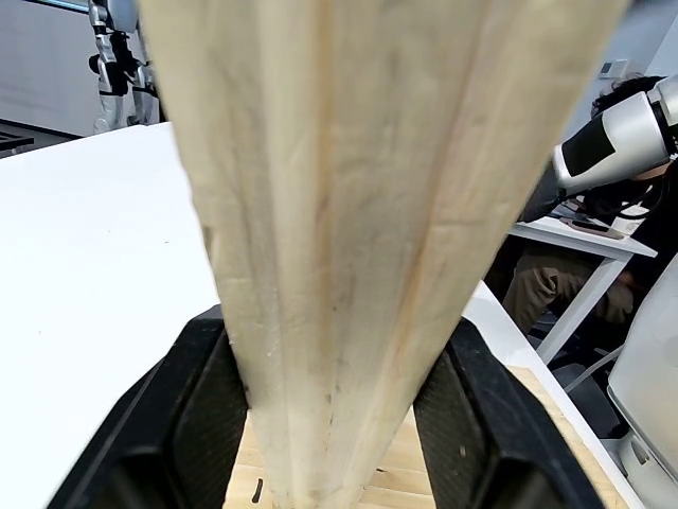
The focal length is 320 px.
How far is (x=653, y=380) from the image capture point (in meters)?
0.23

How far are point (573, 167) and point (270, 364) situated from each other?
0.34 meters

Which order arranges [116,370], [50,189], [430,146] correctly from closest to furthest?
1. [430,146]
2. [116,370]
3. [50,189]

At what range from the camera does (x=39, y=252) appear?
265 mm

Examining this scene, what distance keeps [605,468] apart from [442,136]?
0.32 meters

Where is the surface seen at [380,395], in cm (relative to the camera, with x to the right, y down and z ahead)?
(0.9, 2.6, 7.0)

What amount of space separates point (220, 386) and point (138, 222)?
34.7 centimetres

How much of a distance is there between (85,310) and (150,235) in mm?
119

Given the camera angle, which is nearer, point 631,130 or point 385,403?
point 385,403

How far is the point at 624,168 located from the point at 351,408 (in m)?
0.34

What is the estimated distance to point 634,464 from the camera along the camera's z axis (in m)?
0.25

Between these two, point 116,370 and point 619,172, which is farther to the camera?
point 619,172

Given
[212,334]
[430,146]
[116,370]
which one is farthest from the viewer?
[116,370]

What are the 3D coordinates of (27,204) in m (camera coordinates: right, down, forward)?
(-0.307, -0.073, 0.314)

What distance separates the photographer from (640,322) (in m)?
0.25

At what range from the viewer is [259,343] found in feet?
0.21

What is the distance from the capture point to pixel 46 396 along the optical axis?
0.17m

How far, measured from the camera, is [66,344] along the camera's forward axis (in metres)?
0.20

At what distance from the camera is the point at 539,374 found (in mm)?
311

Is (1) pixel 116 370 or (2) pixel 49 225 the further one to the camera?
(2) pixel 49 225

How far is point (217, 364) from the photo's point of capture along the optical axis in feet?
0.21

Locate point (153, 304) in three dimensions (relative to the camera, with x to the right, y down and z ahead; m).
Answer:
(-0.146, 0.021, 0.253)

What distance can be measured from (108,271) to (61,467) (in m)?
0.16
